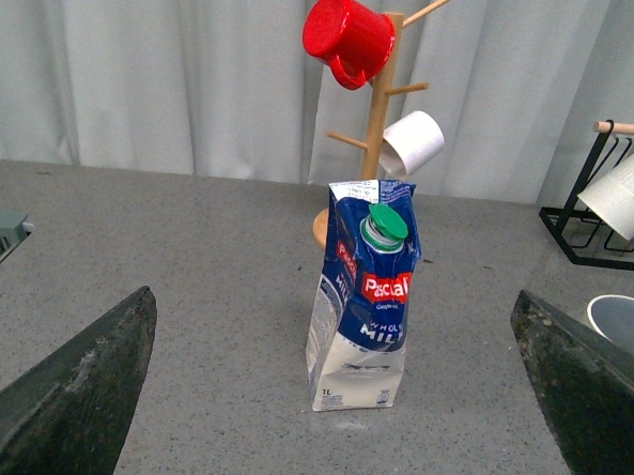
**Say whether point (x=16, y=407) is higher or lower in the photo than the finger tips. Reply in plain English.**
In the photo, point (x=16, y=407) appears lower than the finger tips.

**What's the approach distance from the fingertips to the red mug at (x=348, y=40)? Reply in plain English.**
Ignoring sideways offset, the red mug at (x=348, y=40) is ahead of the fingertips along the tool axis by 364 mm.

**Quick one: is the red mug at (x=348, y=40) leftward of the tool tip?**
No.

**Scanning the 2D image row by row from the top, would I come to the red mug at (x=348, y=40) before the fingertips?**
Yes.

